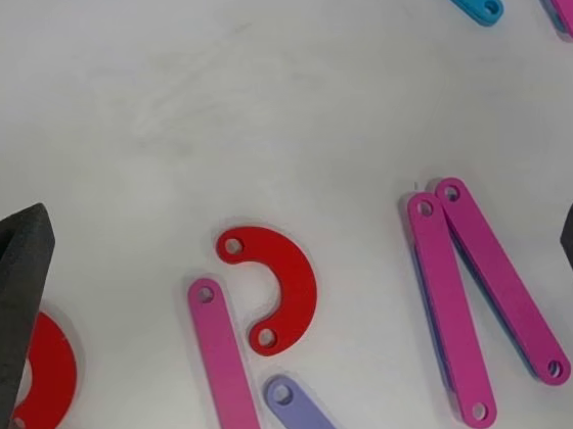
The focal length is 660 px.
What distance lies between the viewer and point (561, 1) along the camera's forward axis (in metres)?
0.433

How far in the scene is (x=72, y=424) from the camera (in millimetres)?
304

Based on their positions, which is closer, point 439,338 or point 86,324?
point 86,324

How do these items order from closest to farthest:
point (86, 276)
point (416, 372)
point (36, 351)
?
point (36, 351), point (86, 276), point (416, 372)

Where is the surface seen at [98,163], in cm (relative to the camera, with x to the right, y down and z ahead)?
(-9.8, -2.6, 34.1)

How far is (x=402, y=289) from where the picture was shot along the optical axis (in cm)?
36.5

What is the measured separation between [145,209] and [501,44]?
24.8 cm

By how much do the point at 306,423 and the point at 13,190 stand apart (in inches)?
7.40

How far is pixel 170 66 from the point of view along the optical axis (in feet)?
1.202

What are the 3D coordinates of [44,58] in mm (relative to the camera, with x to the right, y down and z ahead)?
(-129, -83, 350)

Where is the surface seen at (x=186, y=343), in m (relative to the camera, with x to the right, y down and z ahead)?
(-0.050, 0.065, 0.328)

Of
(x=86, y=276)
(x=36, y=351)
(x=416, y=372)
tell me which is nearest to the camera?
(x=36, y=351)

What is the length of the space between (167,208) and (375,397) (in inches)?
5.80

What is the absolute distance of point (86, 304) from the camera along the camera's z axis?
32.1 centimetres

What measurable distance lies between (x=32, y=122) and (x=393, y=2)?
8.89 inches

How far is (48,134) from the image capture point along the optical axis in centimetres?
33.9

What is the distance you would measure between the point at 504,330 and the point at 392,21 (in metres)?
0.195

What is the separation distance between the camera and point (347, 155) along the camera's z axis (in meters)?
0.378

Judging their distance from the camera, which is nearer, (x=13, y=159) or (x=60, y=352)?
(x=60, y=352)

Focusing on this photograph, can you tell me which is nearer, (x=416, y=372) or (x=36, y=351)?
(x=36, y=351)

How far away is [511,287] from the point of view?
36.9cm

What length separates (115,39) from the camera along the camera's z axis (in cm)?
36.3
